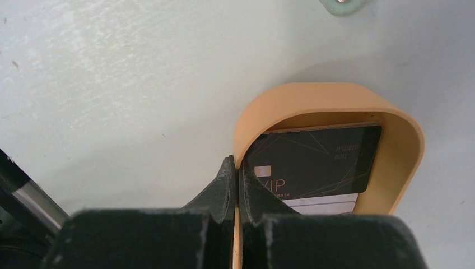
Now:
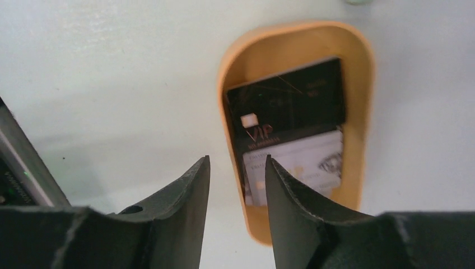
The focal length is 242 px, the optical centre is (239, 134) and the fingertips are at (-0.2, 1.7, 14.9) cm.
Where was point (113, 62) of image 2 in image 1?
[110, 125]
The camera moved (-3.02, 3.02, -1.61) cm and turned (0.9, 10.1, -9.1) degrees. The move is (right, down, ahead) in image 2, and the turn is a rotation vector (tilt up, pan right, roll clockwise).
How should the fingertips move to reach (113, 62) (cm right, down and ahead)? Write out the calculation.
In image 1: (110, 125)
Lens distortion: small
Without the rotation = (110, 125) rotated by (-0.9, -10.1, 9.1) degrees = (53, 102)
Disparity in x = 53 - 113 = -60 px
Pixels from centre = 53 - 239 = -186 px
Depth = (focal length * move right - pixels from centre * move ahead) / disparity = (242 * (-3.02) - (-186) * (-1.61)) / (-60) = (-730.84 - 299.46) / (-60) = -1030.3 / (-60) = 17.2 cm
Right of the camera = (x - centre x) * depth / focal length = (113 - 239) * 17.2 / 242 = -9.0 cm
Down from the camera = (y - centre y) * depth / focal length = (62 - 134) * 17.2 / 242 = -5.1 cm
From the fingertips = (right, down, depth) - fingertips = (-9.0, -5.1, 17.2) - (-0.2, 1.7, 14.9) = (-8.8, -6.8, 2.3) cm
Between the fingers? no
